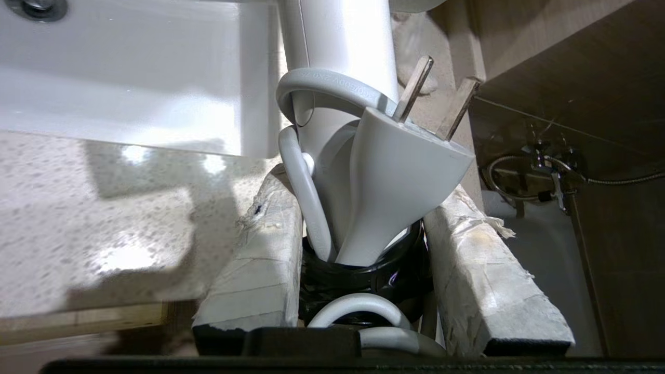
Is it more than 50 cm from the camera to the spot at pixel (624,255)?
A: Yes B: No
A
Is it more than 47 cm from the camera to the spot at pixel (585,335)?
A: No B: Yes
B
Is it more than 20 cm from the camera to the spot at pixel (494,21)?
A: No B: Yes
B
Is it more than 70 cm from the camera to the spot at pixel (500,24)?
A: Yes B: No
B
